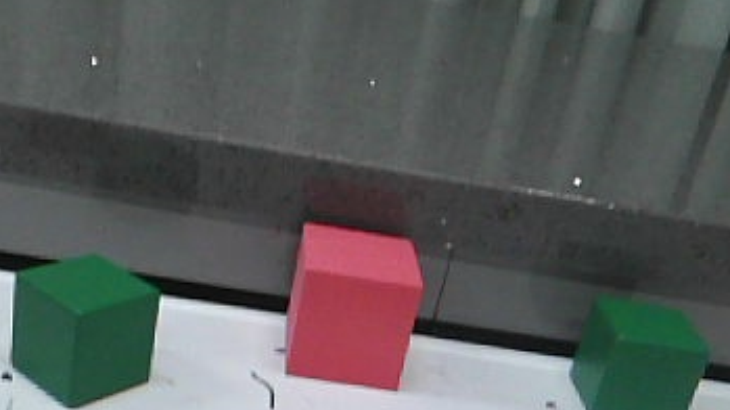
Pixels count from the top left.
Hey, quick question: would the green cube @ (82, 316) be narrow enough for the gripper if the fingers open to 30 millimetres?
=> no
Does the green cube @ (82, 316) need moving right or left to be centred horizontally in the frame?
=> right
